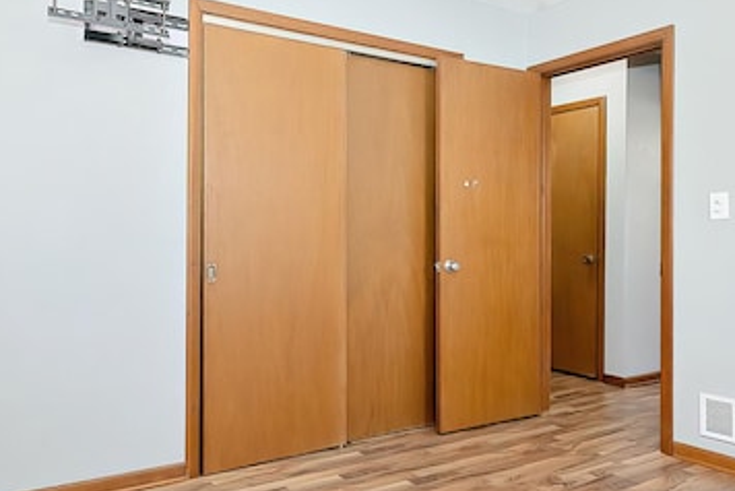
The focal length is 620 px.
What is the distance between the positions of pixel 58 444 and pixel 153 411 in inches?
15.8

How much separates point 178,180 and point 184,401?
100 cm

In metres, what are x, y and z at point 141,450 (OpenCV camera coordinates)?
(-0.99, 0.90, 2.63)

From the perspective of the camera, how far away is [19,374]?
7.69 ft

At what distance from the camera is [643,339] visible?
4904mm

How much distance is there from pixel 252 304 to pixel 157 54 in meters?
1.20

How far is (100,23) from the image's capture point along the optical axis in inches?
99.4

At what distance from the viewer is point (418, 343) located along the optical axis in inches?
144

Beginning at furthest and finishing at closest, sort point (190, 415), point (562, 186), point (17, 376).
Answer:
point (562, 186) > point (190, 415) > point (17, 376)

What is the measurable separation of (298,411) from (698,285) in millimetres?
2087

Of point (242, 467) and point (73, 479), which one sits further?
point (242, 467)

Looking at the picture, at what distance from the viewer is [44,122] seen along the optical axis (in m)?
2.40

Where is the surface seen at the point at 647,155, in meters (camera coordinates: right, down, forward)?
(2.12, -0.68, 4.96)

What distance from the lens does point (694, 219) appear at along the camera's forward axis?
3.25m

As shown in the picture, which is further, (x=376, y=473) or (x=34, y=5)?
(x=376, y=473)

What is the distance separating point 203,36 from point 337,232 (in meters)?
1.13

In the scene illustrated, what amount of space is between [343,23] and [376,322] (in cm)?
161

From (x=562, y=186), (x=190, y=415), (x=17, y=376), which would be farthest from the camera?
(x=562, y=186)

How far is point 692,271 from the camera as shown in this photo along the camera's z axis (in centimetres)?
325

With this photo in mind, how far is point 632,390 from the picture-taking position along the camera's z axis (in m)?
4.66

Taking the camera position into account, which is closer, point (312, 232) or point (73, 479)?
point (73, 479)

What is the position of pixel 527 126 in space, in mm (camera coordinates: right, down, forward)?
(969, -725, 3939)

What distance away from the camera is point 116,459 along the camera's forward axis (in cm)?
257
